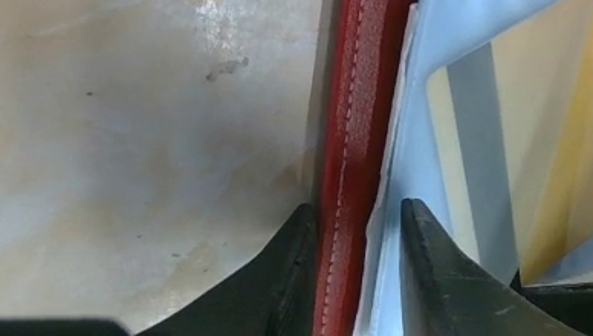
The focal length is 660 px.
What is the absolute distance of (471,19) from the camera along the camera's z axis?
0.145m

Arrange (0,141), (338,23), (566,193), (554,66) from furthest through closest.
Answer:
(566,193), (554,66), (338,23), (0,141)

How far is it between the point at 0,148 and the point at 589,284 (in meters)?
0.159

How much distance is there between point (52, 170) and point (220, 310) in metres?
0.050

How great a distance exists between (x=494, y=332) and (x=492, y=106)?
9.2 cm

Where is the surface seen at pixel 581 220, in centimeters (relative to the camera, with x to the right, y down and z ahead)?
(8.9, 1.7, 20.0)

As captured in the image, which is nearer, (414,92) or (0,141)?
(0,141)

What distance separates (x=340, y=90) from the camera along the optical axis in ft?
0.455

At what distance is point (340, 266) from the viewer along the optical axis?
16.0 cm

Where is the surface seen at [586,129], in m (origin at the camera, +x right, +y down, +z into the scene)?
(0.083, -0.011, 0.182)

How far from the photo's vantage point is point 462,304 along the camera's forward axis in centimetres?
8.8

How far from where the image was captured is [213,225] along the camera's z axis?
0.142 m

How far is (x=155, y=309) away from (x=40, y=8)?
0.222ft

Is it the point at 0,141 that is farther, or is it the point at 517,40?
the point at 517,40

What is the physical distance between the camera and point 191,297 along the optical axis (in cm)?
14.8

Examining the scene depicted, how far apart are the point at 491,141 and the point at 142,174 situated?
8.5 centimetres

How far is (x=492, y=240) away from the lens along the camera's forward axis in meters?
0.178

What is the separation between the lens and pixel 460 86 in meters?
0.150

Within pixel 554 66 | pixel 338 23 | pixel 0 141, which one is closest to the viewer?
pixel 0 141

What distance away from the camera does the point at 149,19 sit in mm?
116

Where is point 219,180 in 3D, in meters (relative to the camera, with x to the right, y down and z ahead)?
(-0.015, 0.002, 0.138)

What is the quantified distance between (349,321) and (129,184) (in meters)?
0.071

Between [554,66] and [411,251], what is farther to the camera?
[554,66]
